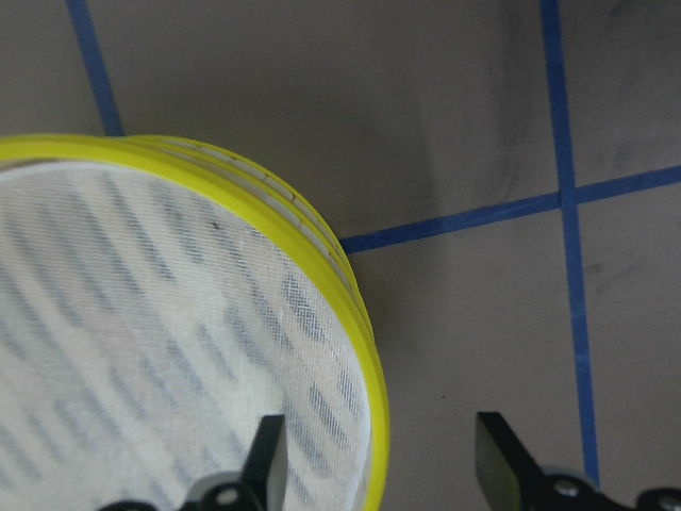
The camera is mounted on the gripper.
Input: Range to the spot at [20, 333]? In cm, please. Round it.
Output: 20 cm
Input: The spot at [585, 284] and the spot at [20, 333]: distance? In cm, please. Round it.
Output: 30 cm
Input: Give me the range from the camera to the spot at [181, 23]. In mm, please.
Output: 256 mm
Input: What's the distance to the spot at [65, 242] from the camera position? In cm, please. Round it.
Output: 19 cm
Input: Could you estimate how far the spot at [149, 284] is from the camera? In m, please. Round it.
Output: 0.20 m
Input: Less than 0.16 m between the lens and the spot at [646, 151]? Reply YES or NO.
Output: NO
